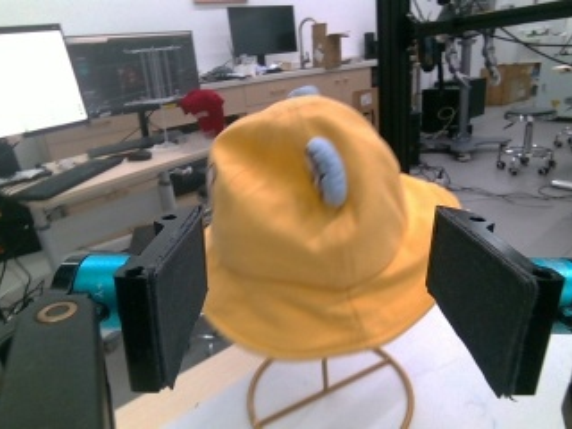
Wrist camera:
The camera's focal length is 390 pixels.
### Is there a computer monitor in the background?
Yes, there are monitors on the desks and counter behind the hat.

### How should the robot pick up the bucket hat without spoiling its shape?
Grip the soft fabric gently and lift it straight up off its stand.

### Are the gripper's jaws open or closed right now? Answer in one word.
Open

### What depth would a depth sensor at the camera report for the spot at <304, 222>?
0.236 meters.

